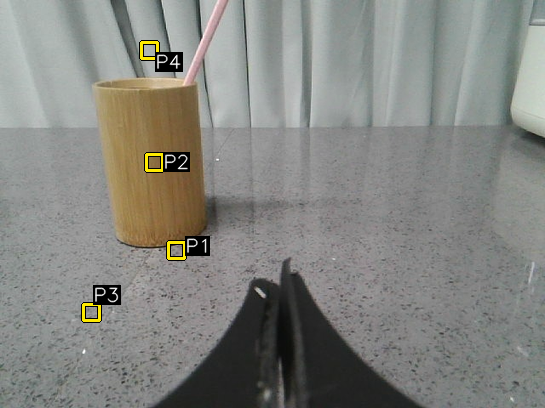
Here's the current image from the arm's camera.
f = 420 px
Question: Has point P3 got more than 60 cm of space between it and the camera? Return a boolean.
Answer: false

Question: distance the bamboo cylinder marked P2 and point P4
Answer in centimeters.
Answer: 47.6

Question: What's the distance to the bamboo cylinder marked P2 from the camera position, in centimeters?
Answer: 32.4

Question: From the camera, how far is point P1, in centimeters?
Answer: 34.8

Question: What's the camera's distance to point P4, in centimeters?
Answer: 72.7

